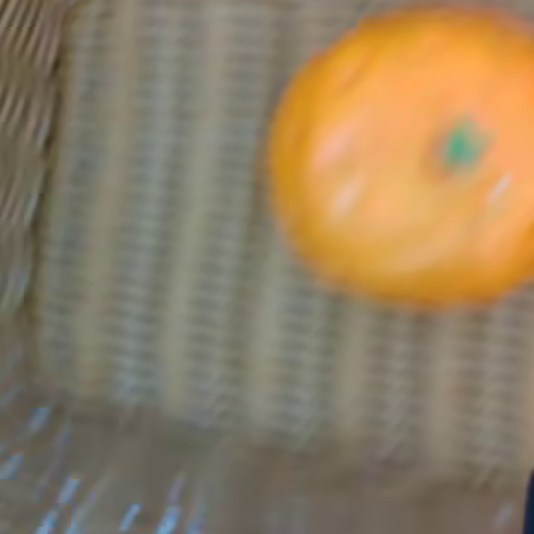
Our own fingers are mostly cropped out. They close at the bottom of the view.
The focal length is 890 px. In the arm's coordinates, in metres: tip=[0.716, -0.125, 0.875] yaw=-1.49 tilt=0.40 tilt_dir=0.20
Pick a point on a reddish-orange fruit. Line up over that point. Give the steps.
Reddish-orange fruit: at (439, 140)
Going straight down, the gripper lands at: (202, 406)
Error right in the image ~ 0.051 m
Error up in the image ~ 0.065 m
Image right, in the arm's axes = (cos(yaw), sin(yaw)) = (cos(-1.49), sin(-1.49)) = (0.081, -0.997)
Image up, in the arm's axes = (-sin(yaw), cos(yaw)) = (0.997, 0.081)
Move = error right * image right + error up * image up = 0.051 * (0.081, -0.997) + 0.065 * (0.997, 0.081) = (0.069, -0.046) m
Goal = tip + move = (0.716, -0.125) + (0.069, -0.046) = (0.785, -0.171) m
Distance to move = sqrt(0.069**2 + (-0.046)**2) = 0.083 m
Lined up before moving (within 0.02 m)? 0.083 >= 0.02, so no
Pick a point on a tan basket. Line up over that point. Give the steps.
Tan basket: at (98, 399)
Going straight down, the gripper lands at: (202, 406)
Error right in the image ~ -0.030 m
Error up in the image ~ 0.002 m
Image right, in the arm's axes = (cos(yaw), sin(yaw)) = (cos(-1.49), sin(-1.49)) = (0.081, -0.997)
Image up, in the arm's axes = (-sin(yaw), cos(yaw)) = (0.997, 0.081)
Move = error right * image right + error up * image up = -0.030 * (0.081, -0.997) + 0.002 * (0.997, 0.081) = (0.000, 0.030) m
Goal = tip + move = (0.716, -0.125) + (0.000, 0.030) = (0.716, -0.095) m
Distance to move = sqrt(0.000**2 + 0.030**2) = 0.030 m
Lined up before moving (within 0.02 m)? 0.030 >= 0.02, so no
